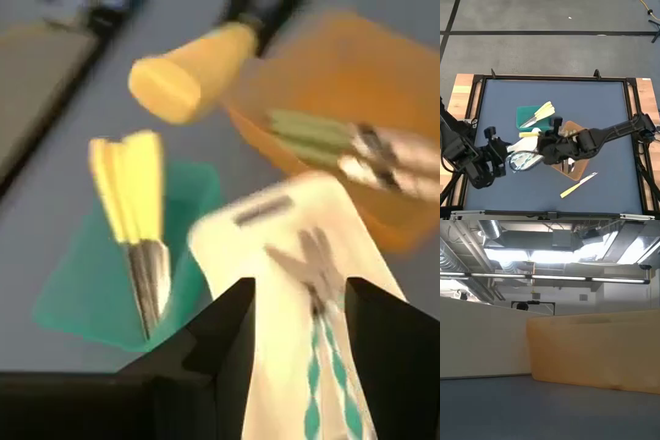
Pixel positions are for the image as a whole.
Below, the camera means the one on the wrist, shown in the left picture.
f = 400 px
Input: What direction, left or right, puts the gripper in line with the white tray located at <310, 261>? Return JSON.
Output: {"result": "right"}
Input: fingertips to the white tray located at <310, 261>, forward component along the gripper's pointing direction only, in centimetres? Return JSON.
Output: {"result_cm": 21.2}
